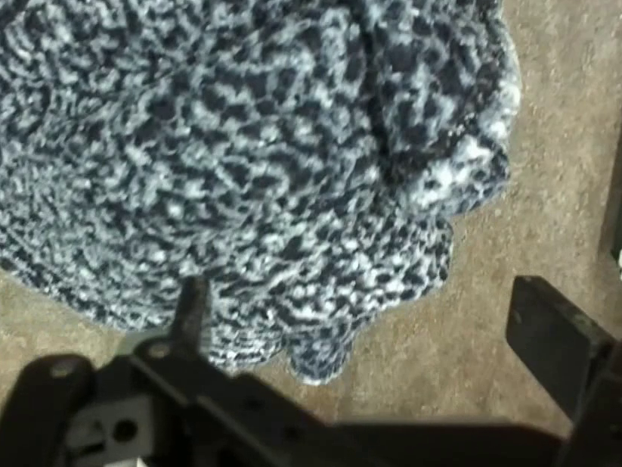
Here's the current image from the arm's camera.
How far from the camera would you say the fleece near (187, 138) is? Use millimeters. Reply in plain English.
219 mm, roughly.
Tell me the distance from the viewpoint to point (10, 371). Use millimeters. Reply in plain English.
1534 mm from the camera.
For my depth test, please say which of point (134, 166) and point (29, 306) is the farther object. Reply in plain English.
Point (29, 306) sits farther back.
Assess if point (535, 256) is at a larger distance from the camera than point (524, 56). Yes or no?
Yes
